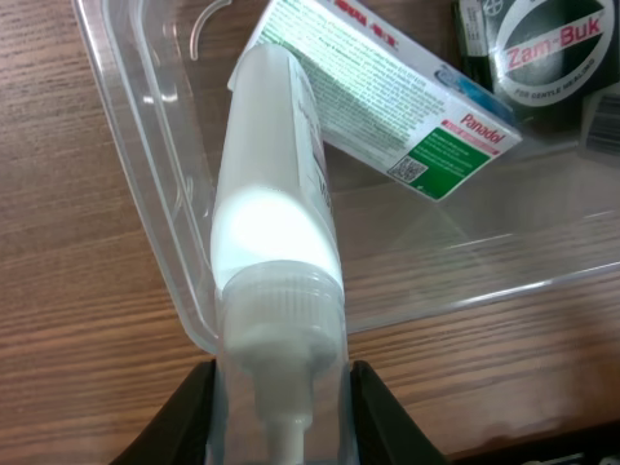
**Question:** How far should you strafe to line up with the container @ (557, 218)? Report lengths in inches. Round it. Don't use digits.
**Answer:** Right: seven inches

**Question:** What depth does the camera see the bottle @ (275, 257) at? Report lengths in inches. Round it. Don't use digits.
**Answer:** Three inches

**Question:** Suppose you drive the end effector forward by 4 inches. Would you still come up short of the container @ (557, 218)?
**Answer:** Yes

